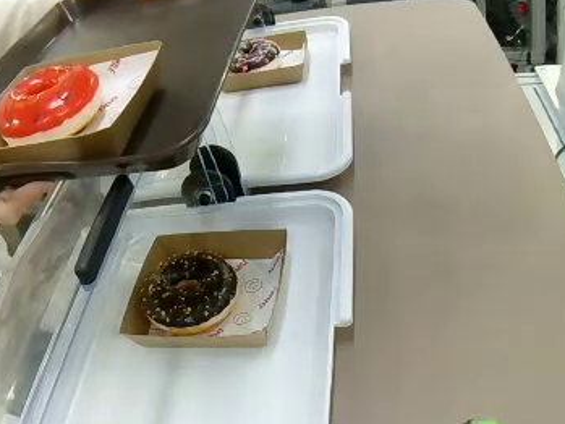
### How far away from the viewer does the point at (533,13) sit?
2372 mm

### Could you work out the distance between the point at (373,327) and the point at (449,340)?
69 mm

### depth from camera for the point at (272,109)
808 mm

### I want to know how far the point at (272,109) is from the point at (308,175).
195 mm

